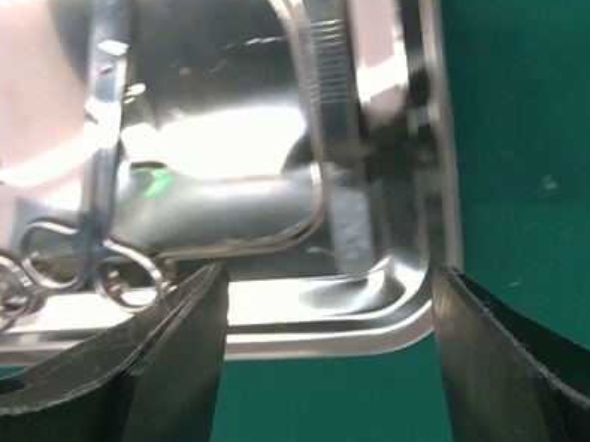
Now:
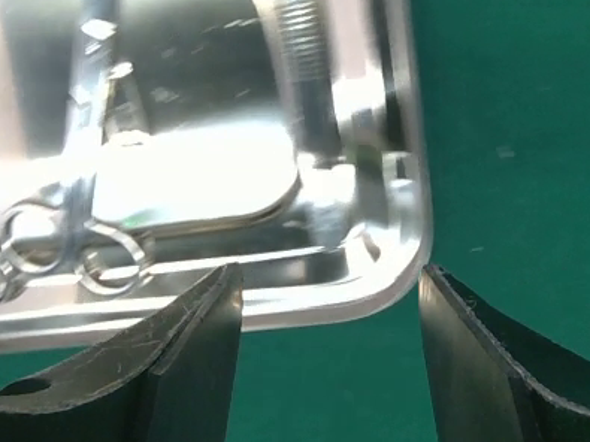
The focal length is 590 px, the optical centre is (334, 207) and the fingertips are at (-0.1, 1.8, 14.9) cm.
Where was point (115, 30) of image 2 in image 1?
[130, 46]
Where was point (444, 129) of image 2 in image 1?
[479, 149]
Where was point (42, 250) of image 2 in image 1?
[64, 267]
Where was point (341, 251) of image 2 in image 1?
[368, 281]
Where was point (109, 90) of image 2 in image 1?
[124, 108]
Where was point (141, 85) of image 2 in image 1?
[157, 104]
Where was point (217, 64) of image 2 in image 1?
[236, 84]
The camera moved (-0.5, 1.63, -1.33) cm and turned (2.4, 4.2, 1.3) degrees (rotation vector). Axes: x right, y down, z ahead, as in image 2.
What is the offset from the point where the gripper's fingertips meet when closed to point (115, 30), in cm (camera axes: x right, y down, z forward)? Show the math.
Same point in image 1: (130, 46)
Lens distortion: small
With the camera's turn undone = (130, 46) rotated by (-2.4, -4.2, -1.3) degrees = (79, 73)
Disparity in y = 73 - 30 = 43 px
Pixels from centre = 73 - 207 = -134 px
Depth = (focal length × move down - pixels from centre × move ahead) / disparity = (590 × 1.63 - (-134) × (-1.33)) / 43 = (961.7 - 178.22) / 43 = 783.48 / 43 = 18.2 cm
Right of the camera = (x - centre x) × depth / focal length = (115 - 334) × 18.2 / 590 = -6.8 cm
Down from the camera = (y - centre y) × depth / focal length = (30 - 207) × 18.2 / 590 = -5.5 cm
Offset = (right, down, depth) - fingertips = (-6.8, -5.5, 18.2) - (-0.1, 1.8, 14.9) = (-6.7, -7.3, 3.3) cm
Between the fingers? no
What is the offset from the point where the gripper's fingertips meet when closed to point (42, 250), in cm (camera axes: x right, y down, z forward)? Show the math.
Same point in image 1: (64, 267)
Lens distortion: small
With the camera's turn undone = (64, 267) rotated by (-2.4, -4.2, -1.3) degrees = (10, 302)
Disparity in y = 302 - 250 = 52 px
Pixels from centre = 302 - 207 = 95 px
Depth = (focal length × move down - pixels from centre × move ahead) / disparity = (590 × 1.63 - 95 × (-1.33)) / 52 = (961.7 - (-126.35)) / 52 = 1088.05 / 52 = 20.9 cm
Right of the camera = (x - centre x) × depth / focal length = (42 - 334) × 20.9 / 590 = -10.3 cm
Down from the camera = (y - centre y) × depth / focal length = (250 - 207) × 20.9 / 590 = 1.5 cm
Offset = (right, down, depth) - fingertips = (-10.3, 1.5, 20.9) - (-0.1, 1.8, 14.9) = (-10.2, -0.3, 6.0) cm
Between the fingers? no
